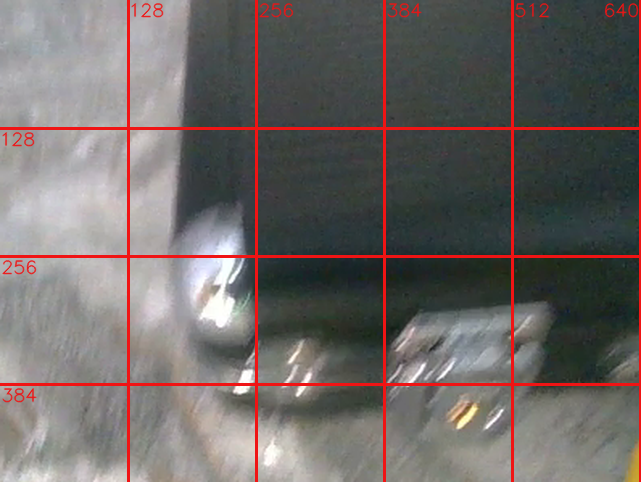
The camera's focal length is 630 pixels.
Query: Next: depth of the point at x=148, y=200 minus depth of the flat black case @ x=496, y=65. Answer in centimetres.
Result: roughly 7.4 centimetres
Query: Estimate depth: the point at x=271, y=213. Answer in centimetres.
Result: roughly 11.2 centimetres
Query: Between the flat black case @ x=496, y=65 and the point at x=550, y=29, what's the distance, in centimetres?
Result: roughly 1.8 centimetres
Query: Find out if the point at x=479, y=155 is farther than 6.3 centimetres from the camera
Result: yes
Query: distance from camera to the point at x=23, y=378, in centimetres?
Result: roughly 16.8 centimetres
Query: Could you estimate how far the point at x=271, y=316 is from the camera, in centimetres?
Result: roughly 10.8 centimetres
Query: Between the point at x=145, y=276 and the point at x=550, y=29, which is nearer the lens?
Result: the point at x=550, y=29
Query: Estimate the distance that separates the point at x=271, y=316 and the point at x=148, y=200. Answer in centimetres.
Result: roughly 11.3 centimetres
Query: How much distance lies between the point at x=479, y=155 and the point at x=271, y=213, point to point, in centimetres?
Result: roughly 4.0 centimetres
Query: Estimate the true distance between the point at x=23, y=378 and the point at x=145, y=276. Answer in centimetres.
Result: roughly 4.4 centimetres
